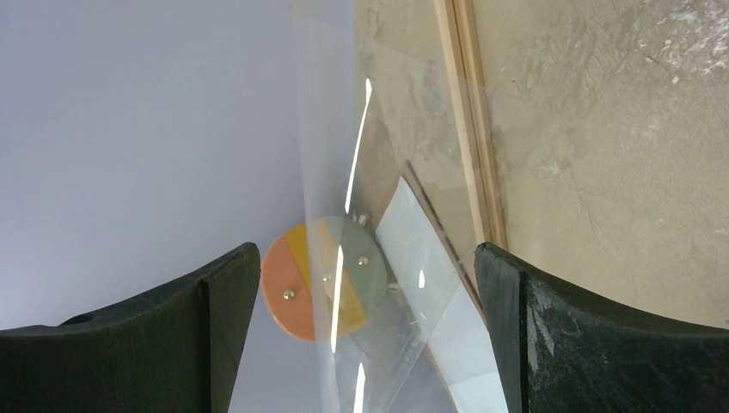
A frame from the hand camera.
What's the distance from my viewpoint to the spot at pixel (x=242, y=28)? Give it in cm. The spot at pixel (x=242, y=28) sits about 46.6 centimeters away.
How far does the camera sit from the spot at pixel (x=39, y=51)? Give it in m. The spot at pixel (x=39, y=51) sits about 0.391 meters away.
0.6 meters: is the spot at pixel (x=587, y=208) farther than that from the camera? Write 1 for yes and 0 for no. 0
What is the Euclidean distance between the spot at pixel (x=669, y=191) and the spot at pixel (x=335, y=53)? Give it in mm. Around 476 millimeters.
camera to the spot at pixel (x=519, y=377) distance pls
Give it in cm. Maybe 10.7 centimeters.
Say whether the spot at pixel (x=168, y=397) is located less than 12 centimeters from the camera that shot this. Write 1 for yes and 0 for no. 1
